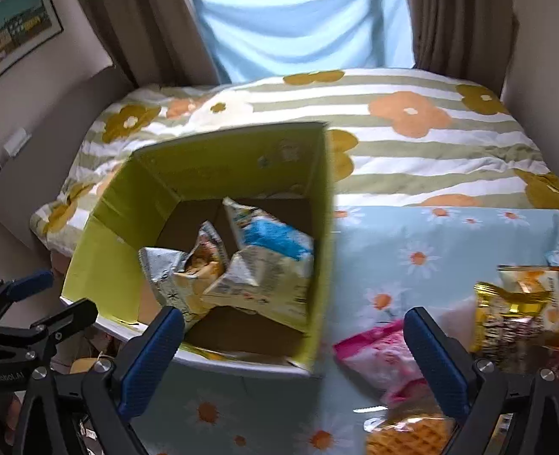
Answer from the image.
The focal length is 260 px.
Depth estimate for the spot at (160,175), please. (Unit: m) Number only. 0.386
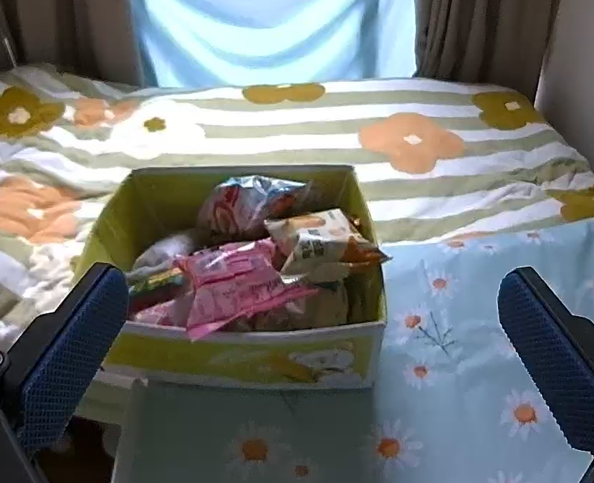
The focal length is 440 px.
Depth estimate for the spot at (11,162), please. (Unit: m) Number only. 0.989
